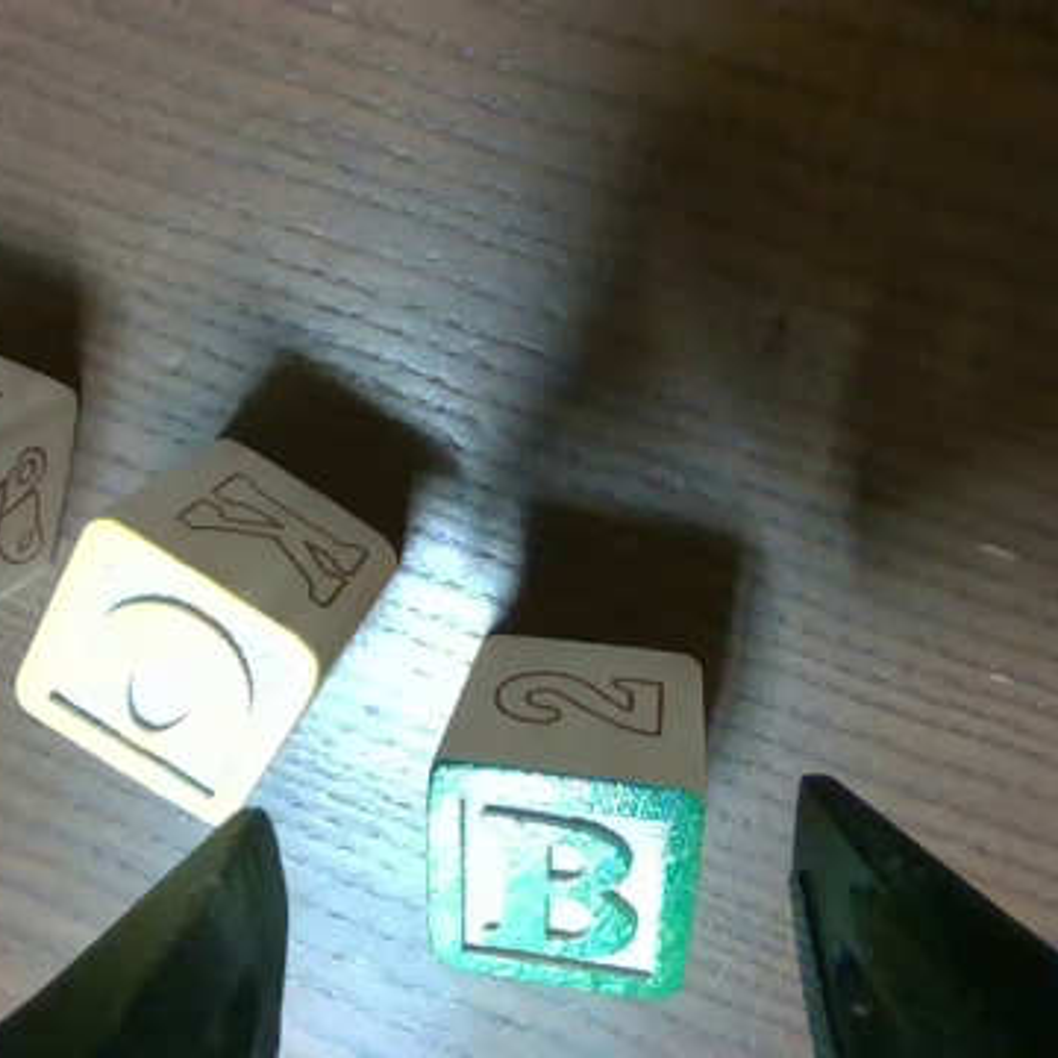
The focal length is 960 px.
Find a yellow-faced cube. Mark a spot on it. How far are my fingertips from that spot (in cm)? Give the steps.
Where the fingertips would meet: at (509, 874), depth ≈ 9.5 cm
Yellow-faced cube: at (221, 583), depth ≈ 10.1 cm
Forward = object depth − fingertip depth = 10.1 − 9.5 = 0.6 cm
Right of the fingertips ≈ -3.1 cm
Down from the fingertips ≈ -2.9 cm
Total distance = √(forward² + right² + down²) = √(0.6² + (-3.1)² + (-2.9)²) = 4.3 cm
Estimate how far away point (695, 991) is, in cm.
14.7
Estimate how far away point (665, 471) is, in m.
0.119
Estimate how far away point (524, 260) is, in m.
0.112
